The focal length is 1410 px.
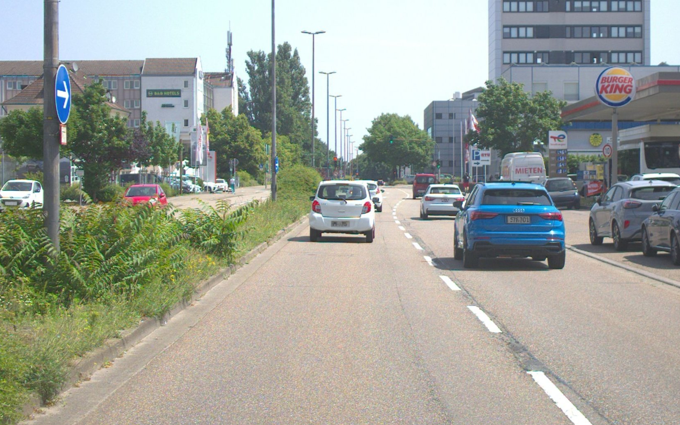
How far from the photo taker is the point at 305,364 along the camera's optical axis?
40.0 ft

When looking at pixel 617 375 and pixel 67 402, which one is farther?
pixel 617 375

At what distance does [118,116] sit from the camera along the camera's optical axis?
79.7 metres

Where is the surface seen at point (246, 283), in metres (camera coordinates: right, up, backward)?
(-1.39, -1.06, -21.17)

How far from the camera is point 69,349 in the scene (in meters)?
10.0

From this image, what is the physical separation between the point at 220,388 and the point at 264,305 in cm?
697

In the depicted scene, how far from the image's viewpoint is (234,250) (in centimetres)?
2320

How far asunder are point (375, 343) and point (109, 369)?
323cm

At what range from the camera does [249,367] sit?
11952 mm

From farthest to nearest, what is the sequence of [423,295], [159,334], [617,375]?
[423,295]
[159,334]
[617,375]

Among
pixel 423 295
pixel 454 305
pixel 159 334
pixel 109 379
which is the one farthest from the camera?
pixel 423 295

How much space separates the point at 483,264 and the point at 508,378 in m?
13.7

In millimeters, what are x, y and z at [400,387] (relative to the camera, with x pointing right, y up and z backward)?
(474, -1352, -11001)

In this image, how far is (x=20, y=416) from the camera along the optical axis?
26.6 ft

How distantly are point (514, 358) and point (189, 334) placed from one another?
3.47 m

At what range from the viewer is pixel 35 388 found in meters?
9.38

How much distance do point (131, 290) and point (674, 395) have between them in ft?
19.3

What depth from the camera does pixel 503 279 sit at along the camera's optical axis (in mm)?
23475

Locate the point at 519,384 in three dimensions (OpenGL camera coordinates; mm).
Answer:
(1421, -1348, -11178)

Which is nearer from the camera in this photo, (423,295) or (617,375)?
(617,375)

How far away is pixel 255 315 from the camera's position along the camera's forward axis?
1661cm

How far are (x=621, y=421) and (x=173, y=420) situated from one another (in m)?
3.00

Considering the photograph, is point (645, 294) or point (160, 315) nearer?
point (160, 315)
